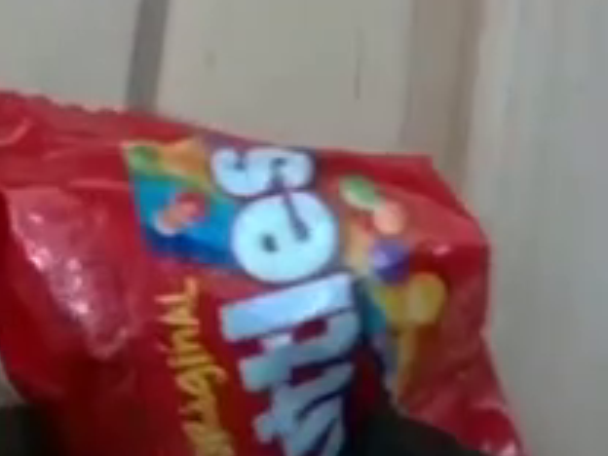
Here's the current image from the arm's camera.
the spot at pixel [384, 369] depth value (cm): 10
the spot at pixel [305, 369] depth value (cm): 9
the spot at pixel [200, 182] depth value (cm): 9
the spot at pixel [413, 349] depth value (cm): 10
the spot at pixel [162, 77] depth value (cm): 11
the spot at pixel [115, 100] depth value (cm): 10
